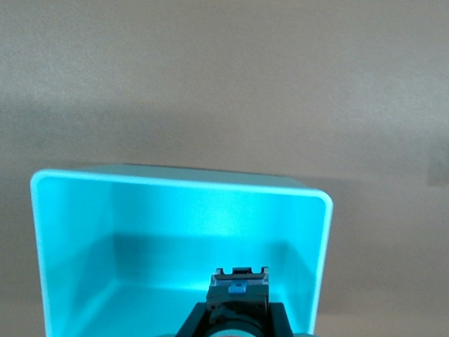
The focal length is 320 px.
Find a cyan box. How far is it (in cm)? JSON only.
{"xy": [134, 238], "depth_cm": 23.3}
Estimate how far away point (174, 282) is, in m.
0.24
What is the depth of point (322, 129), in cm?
21.8
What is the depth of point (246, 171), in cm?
22.4
